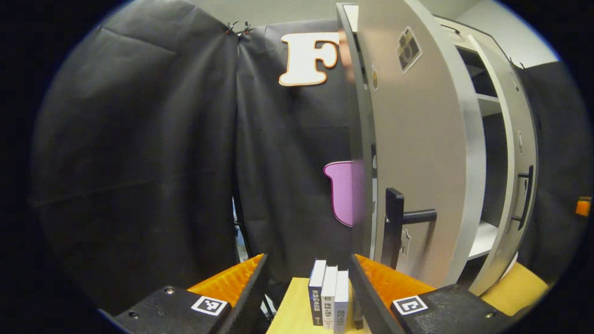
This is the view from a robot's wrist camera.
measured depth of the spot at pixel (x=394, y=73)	16.3 centimeters
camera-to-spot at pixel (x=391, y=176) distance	22.8 centimeters
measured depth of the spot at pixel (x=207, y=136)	53.4 centimeters
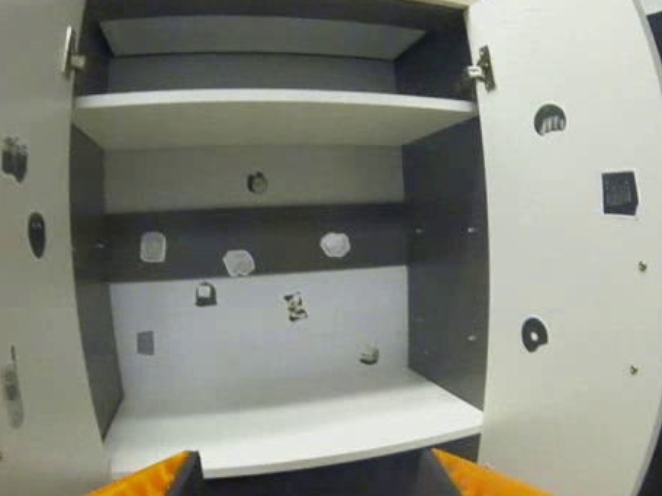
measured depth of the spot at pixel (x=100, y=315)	56.3 centimeters
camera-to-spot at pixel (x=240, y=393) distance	67.3 centimeters
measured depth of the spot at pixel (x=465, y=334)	60.3 centimeters
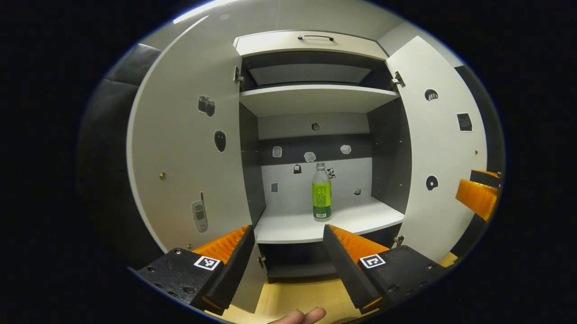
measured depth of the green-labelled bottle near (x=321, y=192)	41.0 centimeters
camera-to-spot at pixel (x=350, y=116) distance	56.8 centimeters
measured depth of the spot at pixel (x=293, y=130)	57.2 centimeters
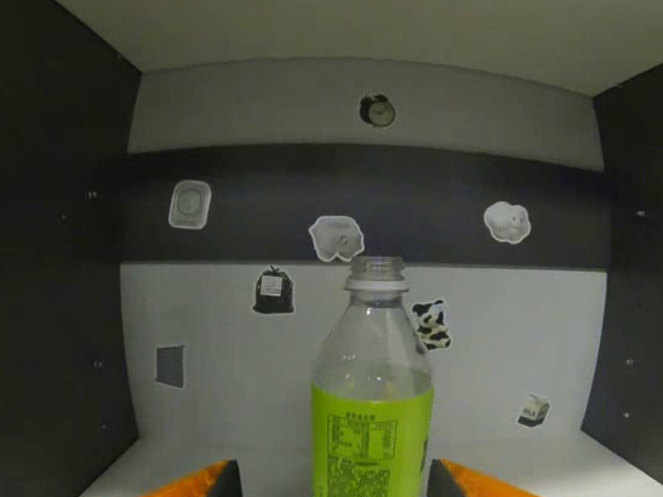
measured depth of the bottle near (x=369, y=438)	14.9 centimeters
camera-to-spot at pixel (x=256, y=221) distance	32.4 centimeters
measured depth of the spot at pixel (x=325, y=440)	15.8 centimeters
